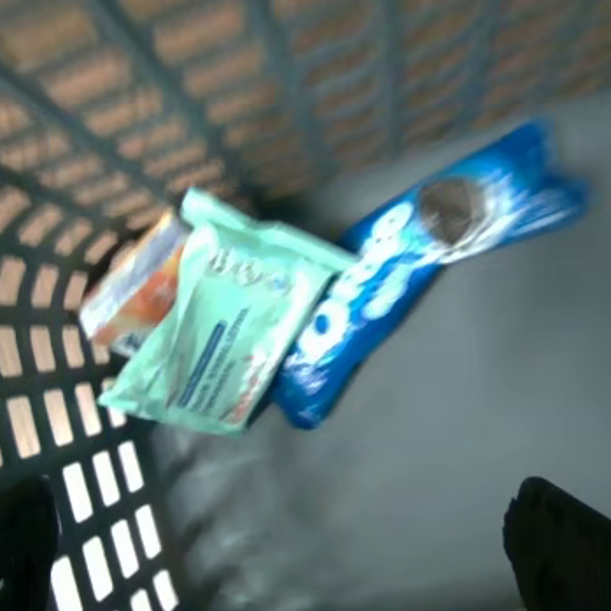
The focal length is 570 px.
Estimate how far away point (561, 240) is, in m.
0.287
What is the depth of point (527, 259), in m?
0.290
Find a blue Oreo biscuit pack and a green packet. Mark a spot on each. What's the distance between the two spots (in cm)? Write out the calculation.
Blue Oreo biscuit pack: pixel (494, 200), depth ≈ 27.2 cm
Green packet: pixel (258, 270), depth ≈ 26.4 cm
Difference in the image plane ≈ 11.8 cm
Depth difference = 27.2 - 26.4 = 0.8 cm
Straight-line distance = √(difference in the image plane² + depth difference²) = √(11.8² + 0.8²) = 11.8 cm
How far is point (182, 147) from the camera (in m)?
0.225
